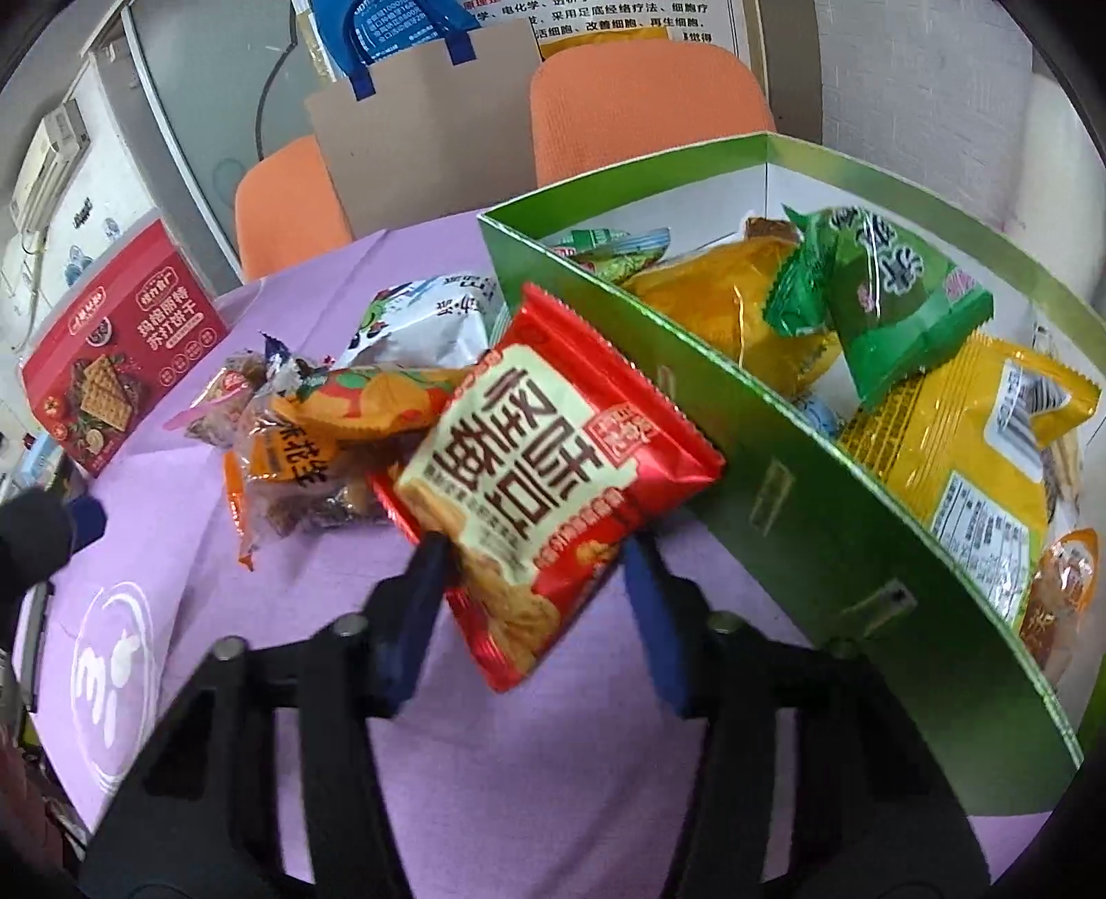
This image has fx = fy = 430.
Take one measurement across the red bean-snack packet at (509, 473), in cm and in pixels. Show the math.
Real size ~ 6.2 cm
Edges: (445, 411), (605, 567)
Size in pixels = sqrt((605 - 445)**2 + (567 - 411)**2) = 223 px
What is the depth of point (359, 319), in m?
0.27
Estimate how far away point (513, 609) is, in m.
0.11
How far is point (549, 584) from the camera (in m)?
0.11
